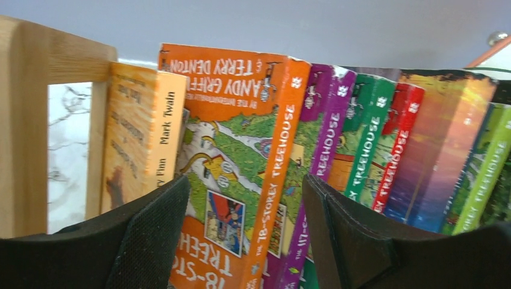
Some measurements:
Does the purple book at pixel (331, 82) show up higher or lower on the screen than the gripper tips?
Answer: Higher.
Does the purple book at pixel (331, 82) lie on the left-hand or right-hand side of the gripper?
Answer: right
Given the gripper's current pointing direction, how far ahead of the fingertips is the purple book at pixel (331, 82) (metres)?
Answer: 0.044
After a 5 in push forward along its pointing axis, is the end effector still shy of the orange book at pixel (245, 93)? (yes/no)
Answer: No.
